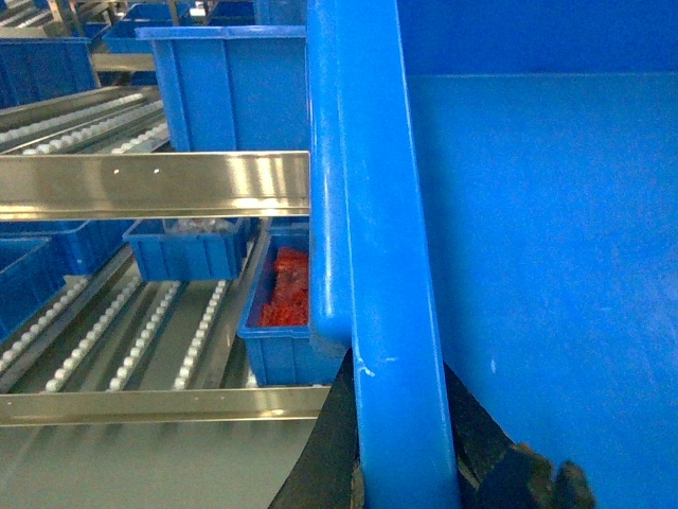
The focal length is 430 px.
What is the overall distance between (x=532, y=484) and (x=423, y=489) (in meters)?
0.016

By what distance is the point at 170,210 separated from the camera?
653mm

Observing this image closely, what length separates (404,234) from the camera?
0.255ft

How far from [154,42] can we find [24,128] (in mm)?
704

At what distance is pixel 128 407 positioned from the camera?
97.3 centimetres

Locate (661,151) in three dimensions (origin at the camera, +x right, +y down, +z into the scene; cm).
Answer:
(20.3, -7.5, 27.7)

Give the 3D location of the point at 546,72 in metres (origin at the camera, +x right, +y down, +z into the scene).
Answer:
(0.135, -0.133, 0.292)

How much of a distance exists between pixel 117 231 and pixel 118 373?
27.18 inches

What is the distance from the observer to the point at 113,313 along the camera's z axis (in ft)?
4.082

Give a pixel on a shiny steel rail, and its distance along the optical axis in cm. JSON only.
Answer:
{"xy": [148, 182], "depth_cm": 62.9}

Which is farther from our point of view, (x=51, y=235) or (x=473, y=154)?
(x=51, y=235)

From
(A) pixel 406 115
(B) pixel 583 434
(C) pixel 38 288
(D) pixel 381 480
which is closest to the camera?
(D) pixel 381 480

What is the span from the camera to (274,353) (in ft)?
3.028

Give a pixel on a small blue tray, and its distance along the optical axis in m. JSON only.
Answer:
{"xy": [186, 249], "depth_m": 1.347}

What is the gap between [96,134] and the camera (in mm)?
1010

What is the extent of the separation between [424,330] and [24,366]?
128.5cm

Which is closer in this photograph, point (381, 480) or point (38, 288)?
point (381, 480)

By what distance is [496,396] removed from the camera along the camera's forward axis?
212mm

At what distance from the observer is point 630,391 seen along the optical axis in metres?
0.219
